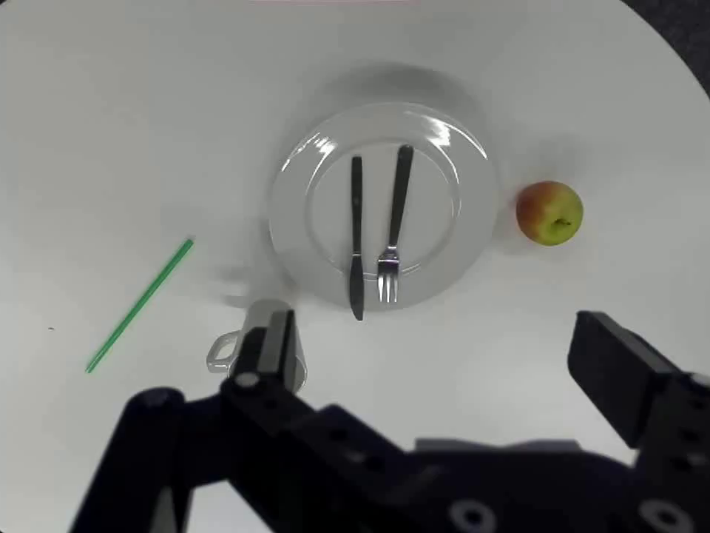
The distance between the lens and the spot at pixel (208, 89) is 49.8 centimetres.
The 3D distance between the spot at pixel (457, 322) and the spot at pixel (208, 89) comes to 41.4 centimetres.
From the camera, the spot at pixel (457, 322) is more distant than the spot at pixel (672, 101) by 12.4 centimetres.
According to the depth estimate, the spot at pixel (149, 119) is 50.7 centimetres from the camera.
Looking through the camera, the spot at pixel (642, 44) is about 51.6 centimetres away.
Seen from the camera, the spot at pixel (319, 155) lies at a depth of 52.8 centimetres.
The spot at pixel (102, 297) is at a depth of 60.8 centimetres.
